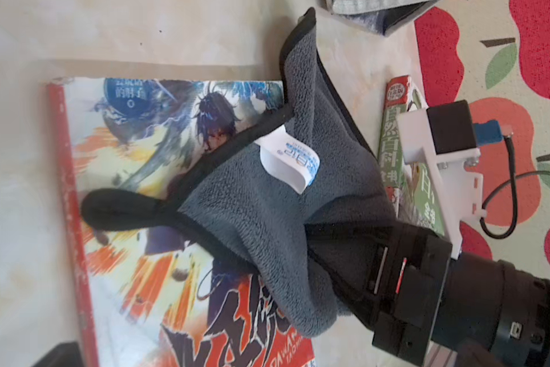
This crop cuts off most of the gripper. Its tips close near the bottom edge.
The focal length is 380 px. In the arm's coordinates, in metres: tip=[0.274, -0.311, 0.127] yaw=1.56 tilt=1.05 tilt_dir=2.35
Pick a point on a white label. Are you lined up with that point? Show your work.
White label: at (290, 161)
Spot straight below the gripper: (64, 301)
Error right in the image ≈ 0.115 m
Error up in the image ≈ 0.066 m
Image right, in the arm's axes = (cos(yaw), sin(yaw)) = (cos(1.56), sin(1.56)) = (0.011, 1.000)
Image up, in the arm's axes = (-sin(yaw), cos(yaw)) = (-1.000, 0.011)
Move = error right × image right + error up × image up = 0.115 × (0.011, 1.000) + 0.066 × (-1.000, 0.011) = (-0.065, 0.116) m
New position = tip + move = (0.274, -0.311) + (-0.065, 0.116) = (0.209, -0.195) m
Length of the move = √((-0.065)² + 0.116²) = 0.133 m
Lined up (within 0.02 m)? 0.133 ≥ 0.02, so no
